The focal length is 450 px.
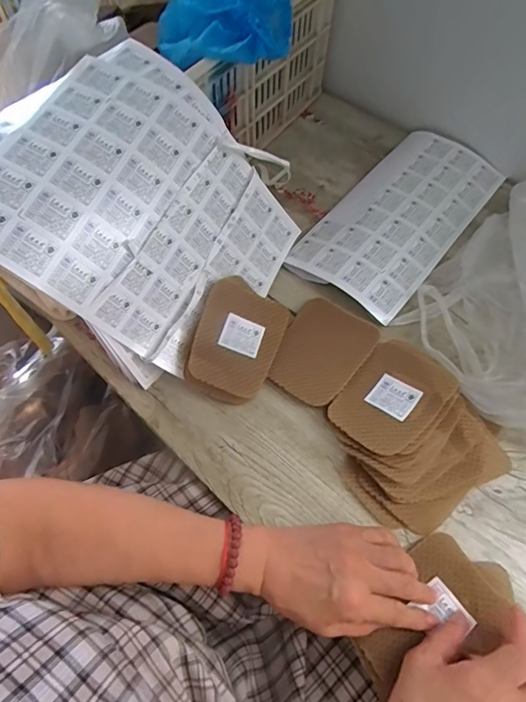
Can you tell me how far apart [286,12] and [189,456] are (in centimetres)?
52.9

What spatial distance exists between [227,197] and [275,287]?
133mm

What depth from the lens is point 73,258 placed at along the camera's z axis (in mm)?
404

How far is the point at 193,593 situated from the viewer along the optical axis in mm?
435

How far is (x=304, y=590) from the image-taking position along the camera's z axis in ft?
1.211

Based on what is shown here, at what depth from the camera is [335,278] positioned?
56.1cm

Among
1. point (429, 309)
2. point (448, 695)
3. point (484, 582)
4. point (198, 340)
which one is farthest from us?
point (429, 309)

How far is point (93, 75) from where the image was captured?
46.1cm

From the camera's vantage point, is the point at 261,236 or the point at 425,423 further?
the point at 261,236

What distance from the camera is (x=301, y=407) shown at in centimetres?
50.1

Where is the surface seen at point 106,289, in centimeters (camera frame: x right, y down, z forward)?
(-15.5, -6.1, 43.1)

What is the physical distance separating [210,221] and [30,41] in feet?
1.012

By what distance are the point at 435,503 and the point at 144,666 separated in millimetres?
291

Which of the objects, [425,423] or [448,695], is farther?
[425,423]

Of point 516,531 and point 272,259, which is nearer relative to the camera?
point 516,531

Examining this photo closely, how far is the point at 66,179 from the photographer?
405mm

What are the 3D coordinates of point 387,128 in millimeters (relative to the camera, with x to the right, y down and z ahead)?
(211, -380, 765)

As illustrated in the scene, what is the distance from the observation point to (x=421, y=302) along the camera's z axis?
21.93 inches

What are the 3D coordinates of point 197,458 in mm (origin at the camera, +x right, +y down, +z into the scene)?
(-70, 114, 475)

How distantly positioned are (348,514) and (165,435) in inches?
8.10

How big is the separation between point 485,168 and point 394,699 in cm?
68.1

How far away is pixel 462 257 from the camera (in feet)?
1.882

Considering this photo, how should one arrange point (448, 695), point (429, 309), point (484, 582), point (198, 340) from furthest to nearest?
point (429, 309) → point (198, 340) → point (484, 582) → point (448, 695)
